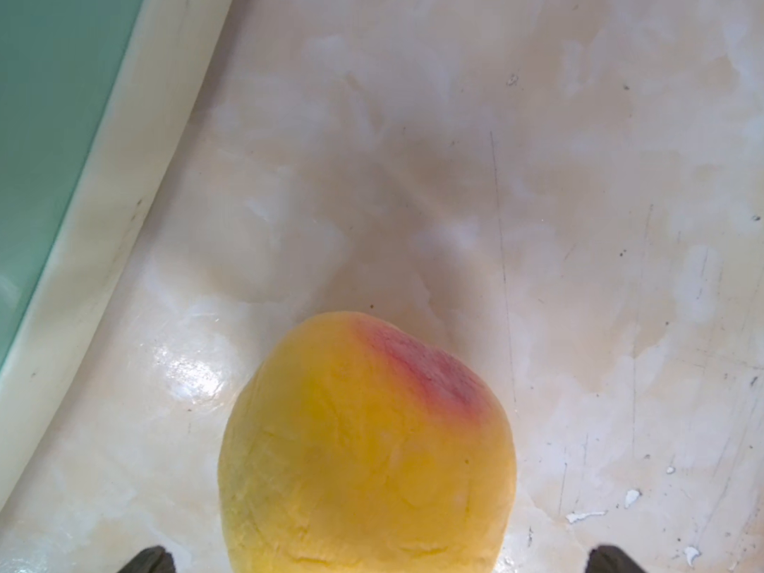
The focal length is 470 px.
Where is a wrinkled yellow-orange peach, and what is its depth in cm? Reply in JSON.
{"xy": [366, 459], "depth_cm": 9.7}
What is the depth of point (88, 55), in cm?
9.8
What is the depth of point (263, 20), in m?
0.140
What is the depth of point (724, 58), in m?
0.145
